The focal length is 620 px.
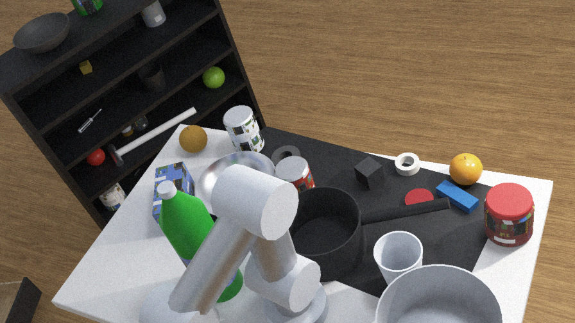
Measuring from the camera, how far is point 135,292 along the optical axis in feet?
4.298

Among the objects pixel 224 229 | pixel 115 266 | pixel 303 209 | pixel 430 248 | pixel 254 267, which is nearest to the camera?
pixel 224 229

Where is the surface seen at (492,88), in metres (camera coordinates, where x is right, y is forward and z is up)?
(0.825, 2.479, 0.296)

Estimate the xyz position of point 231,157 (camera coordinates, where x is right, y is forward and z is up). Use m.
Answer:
(-0.132, 1.463, 0.008)

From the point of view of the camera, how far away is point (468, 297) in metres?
1.074

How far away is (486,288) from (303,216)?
0.426 meters

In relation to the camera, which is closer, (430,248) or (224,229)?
(224,229)

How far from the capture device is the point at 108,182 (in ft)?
6.994

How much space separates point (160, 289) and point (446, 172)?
0.651 m

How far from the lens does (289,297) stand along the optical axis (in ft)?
3.409

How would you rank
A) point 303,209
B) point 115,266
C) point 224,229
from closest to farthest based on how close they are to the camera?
point 224,229, point 303,209, point 115,266

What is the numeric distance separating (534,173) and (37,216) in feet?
6.536

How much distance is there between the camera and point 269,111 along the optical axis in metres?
2.719

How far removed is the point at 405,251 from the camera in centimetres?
114.5

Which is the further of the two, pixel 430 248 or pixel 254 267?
pixel 430 248

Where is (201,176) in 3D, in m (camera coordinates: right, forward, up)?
(-0.200, 1.436, -0.035)

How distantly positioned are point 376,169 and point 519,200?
313 mm

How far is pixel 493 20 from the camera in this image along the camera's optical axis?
2767 mm

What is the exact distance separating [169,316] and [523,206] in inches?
25.44

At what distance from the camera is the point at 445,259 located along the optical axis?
117.9cm

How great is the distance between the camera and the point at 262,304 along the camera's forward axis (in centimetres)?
117.5

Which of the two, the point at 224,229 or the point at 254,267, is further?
the point at 254,267

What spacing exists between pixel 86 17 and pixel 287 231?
1.261 metres
